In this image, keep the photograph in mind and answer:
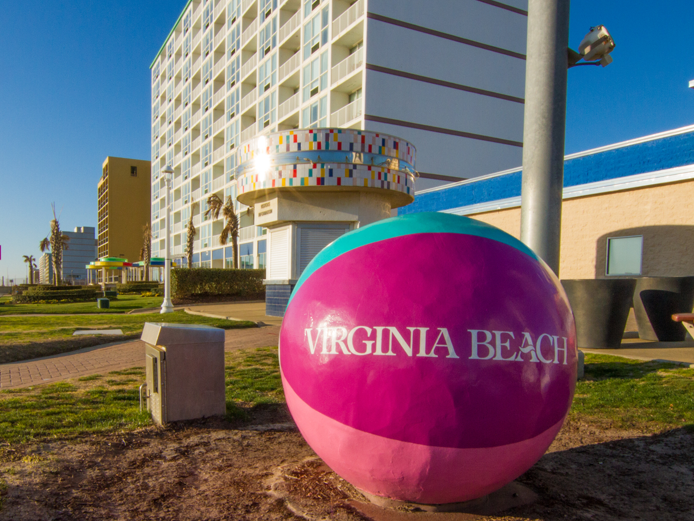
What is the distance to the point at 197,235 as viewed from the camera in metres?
59.1

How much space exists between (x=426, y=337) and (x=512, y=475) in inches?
41.8

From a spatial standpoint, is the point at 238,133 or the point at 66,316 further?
the point at 238,133

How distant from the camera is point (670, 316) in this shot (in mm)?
10264

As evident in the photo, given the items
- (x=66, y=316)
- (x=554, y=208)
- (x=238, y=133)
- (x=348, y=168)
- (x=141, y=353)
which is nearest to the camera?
(x=554, y=208)

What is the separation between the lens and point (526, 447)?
300cm

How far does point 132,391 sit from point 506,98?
1505 inches

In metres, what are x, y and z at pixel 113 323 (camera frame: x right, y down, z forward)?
(-7.57, 2.03, 15.95)

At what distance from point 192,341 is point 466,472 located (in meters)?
3.11

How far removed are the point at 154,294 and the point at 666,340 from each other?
36151mm

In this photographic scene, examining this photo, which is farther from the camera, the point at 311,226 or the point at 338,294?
the point at 311,226

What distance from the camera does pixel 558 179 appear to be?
23.0 ft

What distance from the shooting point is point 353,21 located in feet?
110

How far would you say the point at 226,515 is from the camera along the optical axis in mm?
3098

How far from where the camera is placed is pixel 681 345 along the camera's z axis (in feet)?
33.1

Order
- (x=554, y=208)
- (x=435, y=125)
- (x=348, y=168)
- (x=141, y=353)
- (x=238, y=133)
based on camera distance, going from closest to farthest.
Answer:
1. (x=554, y=208)
2. (x=141, y=353)
3. (x=348, y=168)
4. (x=435, y=125)
5. (x=238, y=133)

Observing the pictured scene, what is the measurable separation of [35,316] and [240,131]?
33.5 metres

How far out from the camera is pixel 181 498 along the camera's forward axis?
333cm

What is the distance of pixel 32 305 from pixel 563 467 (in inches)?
1346

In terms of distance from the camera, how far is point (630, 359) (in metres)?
8.30

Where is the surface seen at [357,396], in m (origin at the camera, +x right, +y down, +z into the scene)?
(0.05, 0.75, 2.87)

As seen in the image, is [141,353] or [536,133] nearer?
[536,133]

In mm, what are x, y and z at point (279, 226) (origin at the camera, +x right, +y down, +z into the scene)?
(-2329, -1170, 17375)
